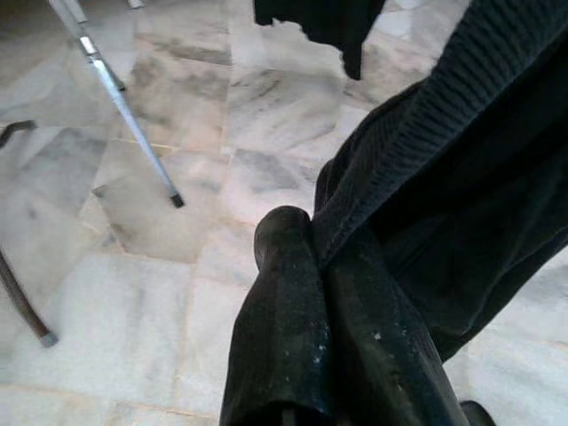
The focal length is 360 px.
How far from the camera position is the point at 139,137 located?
78.9cm

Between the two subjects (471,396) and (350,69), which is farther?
(350,69)

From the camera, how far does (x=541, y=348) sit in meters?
0.734

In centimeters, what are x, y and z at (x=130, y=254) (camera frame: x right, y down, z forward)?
(-36.2, 9.4, 82.4)

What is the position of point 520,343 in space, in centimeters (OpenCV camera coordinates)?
(48.1, 27.0, 73.7)

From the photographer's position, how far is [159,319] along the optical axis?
0.760 metres

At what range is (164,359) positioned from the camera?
724 mm

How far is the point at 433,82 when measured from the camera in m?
0.071

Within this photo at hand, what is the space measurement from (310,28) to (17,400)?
3.405 feet

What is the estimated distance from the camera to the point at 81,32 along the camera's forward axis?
687mm

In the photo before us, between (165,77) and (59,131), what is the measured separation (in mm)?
336

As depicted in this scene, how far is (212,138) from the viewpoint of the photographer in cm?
97.6

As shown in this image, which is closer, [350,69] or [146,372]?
[146,372]

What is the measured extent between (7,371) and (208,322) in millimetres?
401

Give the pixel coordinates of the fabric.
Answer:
(426, 204)

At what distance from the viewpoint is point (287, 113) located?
1.016m

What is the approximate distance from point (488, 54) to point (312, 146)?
90.9 centimetres
